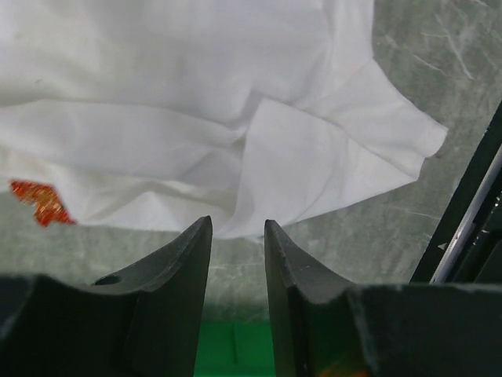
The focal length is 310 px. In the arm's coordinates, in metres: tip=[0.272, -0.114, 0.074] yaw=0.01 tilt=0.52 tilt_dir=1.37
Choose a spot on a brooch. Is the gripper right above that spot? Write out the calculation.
Brooch: at (43, 202)
Spot straight below the gripper: (230, 179)
Gap right in the picture: about -0.117 m
Gap up in the picture: about -0.006 m
Picture right, in the arm's axes = (cos(yaw), sin(yaw)) = (cos(0.01), sin(0.01)) = (1.000, 0.010)
Picture up, in the arm's axes = (-sin(yaw), cos(yaw)) = (-0.010, 1.000)
Move = gap right * picture right + gap up * picture up = -0.117 * (1.000, 0.010) + (-0.006) * (-0.010, 1.000) = (-0.117, -0.007) m
Target = tip + move = (0.272, -0.114) + (-0.117, -0.007) = (0.155, -0.121) m
Length of the move = sqrt((-0.117)^2 + (-0.007)^2) = 0.117 m
Lined up (within 0.02 m)? 0.117 >= 0.02, so no
